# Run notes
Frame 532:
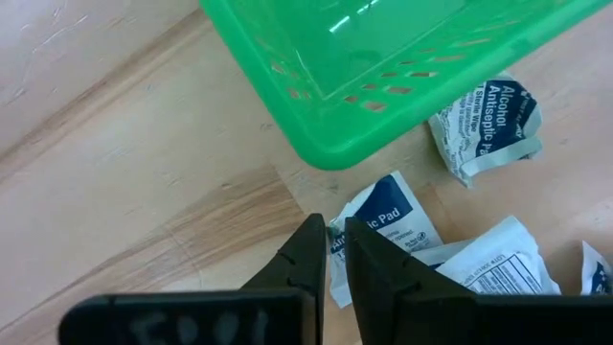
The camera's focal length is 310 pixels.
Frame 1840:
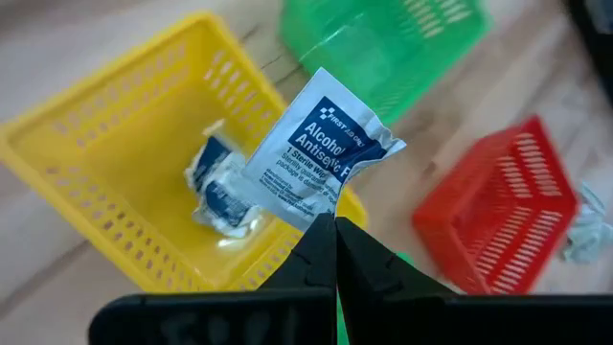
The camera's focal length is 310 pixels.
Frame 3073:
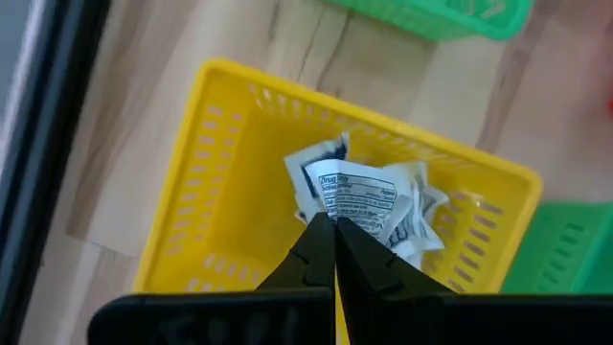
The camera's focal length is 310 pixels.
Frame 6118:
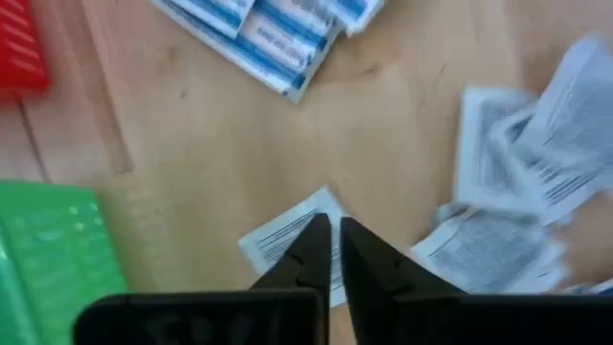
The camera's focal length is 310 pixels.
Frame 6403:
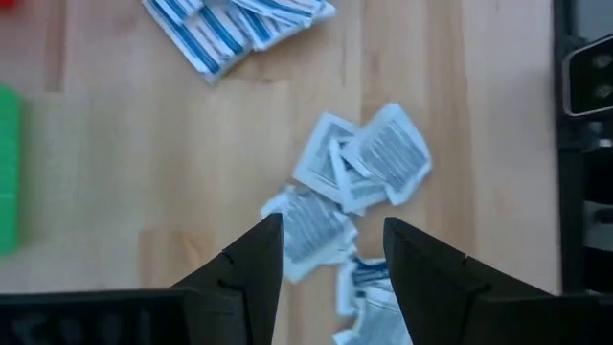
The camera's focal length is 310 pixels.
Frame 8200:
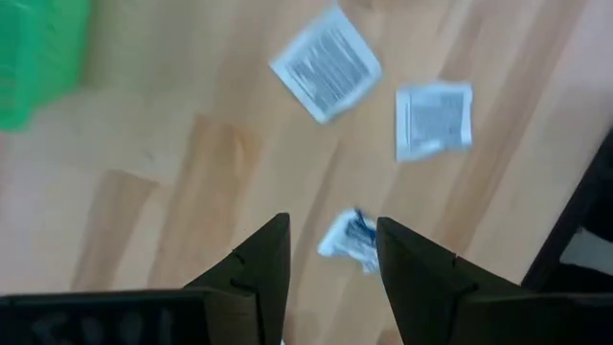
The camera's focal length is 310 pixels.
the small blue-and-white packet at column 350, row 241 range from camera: 22.1 centimetres.
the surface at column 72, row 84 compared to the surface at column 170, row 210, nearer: The surface at column 72, row 84.
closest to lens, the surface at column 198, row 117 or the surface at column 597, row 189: The surface at column 198, row 117.
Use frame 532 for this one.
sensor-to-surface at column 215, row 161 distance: 11.9 centimetres.
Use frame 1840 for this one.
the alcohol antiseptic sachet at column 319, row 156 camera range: 11.1 centimetres.
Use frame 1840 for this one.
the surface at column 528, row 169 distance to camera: 30.9 centimetres.
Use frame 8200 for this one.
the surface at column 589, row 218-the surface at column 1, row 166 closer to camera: The surface at column 1, row 166.
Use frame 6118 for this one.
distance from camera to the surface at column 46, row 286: 10.2 centimetres.
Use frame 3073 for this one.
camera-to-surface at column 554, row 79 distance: 18.3 centimetres.
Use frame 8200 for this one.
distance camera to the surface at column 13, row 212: 18.6 centimetres.
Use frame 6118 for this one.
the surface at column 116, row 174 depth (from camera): 14.8 centimetres.
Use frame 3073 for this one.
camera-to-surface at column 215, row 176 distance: 16.9 centimetres.
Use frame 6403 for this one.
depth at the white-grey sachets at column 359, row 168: 19.0 centimetres.
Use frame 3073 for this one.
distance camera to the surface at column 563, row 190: 19.1 centimetres.
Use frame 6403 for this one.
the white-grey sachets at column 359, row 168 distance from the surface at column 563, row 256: 16.3 centimetres.
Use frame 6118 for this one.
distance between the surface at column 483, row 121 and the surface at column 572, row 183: 4.3 centimetres.
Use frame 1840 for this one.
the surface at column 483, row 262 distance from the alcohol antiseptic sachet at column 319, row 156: 27.6 centimetres.
